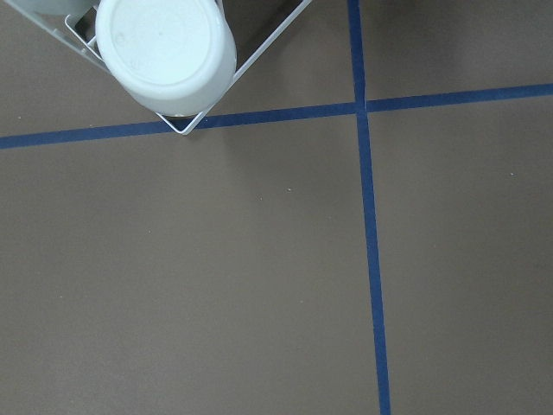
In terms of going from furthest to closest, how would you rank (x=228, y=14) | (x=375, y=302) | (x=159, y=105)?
(x=375, y=302) → (x=228, y=14) → (x=159, y=105)

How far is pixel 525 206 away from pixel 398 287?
130 mm

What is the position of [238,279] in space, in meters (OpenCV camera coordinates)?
(-0.033, 0.061, 0.350)

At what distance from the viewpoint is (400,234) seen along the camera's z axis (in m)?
0.348

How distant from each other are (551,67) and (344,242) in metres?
0.229

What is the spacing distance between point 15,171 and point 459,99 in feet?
1.249

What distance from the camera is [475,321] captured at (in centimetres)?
35.4

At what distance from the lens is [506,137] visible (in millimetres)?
342

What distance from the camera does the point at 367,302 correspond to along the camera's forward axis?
0.352 m

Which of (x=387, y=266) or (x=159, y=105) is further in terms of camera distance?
(x=387, y=266)

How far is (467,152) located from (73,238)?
346 mm

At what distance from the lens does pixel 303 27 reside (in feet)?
1.094

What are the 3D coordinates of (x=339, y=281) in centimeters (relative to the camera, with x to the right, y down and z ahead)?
(5.4, 6.2, 35.1)

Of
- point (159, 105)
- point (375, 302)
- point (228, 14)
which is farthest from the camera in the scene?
point (375, 302)

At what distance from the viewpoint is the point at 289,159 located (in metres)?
0.342

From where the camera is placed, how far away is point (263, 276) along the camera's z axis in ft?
1.148

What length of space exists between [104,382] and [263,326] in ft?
0.490

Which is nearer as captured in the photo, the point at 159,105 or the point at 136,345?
the point at 159,105

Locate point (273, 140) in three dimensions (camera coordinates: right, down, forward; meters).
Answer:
(-0.003, -0.059, 0.341)

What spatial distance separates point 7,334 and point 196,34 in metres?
0.325

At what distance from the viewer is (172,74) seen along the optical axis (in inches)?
7.19

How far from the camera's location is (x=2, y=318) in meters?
0.351
